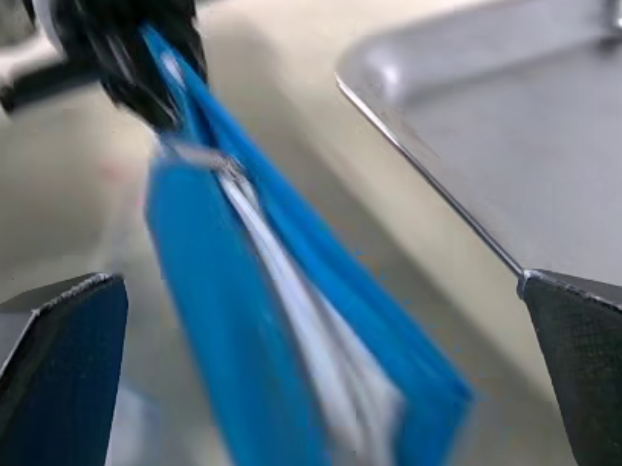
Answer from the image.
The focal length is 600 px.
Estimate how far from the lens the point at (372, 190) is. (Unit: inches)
10.0 in
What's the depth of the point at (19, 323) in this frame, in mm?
68 mm
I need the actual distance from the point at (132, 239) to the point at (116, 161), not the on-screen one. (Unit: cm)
5.9 cm
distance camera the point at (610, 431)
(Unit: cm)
7.9 cm
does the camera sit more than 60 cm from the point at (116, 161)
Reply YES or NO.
NO
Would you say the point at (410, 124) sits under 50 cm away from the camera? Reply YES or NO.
YES
